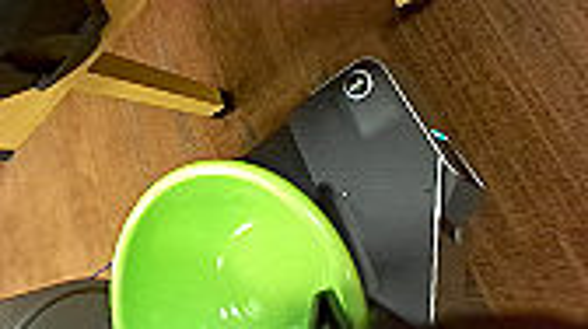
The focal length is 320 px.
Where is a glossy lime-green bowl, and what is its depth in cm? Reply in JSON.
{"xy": [232, 250], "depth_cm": 17.1}
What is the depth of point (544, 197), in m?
0.655
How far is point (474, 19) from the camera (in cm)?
71.9
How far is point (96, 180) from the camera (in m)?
1.675
